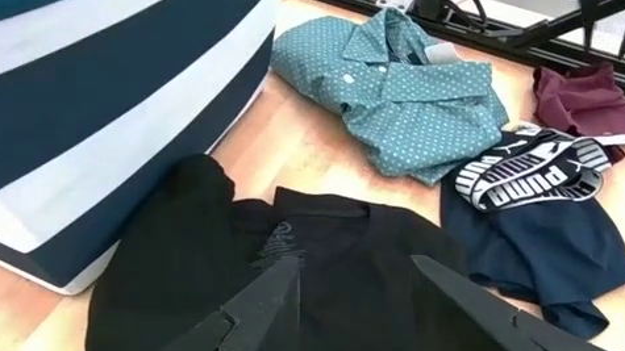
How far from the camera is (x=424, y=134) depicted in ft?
1.543

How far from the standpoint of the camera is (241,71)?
43.2cm

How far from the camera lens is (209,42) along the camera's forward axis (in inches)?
13.03

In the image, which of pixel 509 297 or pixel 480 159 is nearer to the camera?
pixel 509 297

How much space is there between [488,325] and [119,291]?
0.288m

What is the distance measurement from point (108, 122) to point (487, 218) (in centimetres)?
35.5

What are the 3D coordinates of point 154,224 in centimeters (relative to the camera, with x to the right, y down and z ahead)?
(-12.4, 3.8, 33.3)

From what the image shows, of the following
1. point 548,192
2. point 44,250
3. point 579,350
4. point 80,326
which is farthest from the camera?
point 548,192

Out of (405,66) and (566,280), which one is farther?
(405,66)

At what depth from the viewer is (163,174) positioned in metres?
0.368

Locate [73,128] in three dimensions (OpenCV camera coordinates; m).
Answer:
(-0.138, -0.027, 0.244)

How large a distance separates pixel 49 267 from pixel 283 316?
0.288m

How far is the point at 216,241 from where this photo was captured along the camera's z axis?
34.8 cm

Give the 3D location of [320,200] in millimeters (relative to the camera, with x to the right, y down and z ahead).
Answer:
(8, 25, 428)

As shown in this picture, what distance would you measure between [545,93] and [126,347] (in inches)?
21.23

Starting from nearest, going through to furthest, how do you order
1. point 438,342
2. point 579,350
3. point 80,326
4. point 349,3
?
point 579,350 → point 438,342 → point 80,326 → point 349,3

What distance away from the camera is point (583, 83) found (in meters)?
0.567

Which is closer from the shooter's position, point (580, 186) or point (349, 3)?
point (580, 186)

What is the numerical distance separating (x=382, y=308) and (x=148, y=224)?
191 mm

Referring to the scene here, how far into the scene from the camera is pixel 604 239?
0.416 m

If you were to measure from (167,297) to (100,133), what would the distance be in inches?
4.75

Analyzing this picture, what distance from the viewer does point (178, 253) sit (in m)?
0.323

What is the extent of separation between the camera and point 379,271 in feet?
1.072
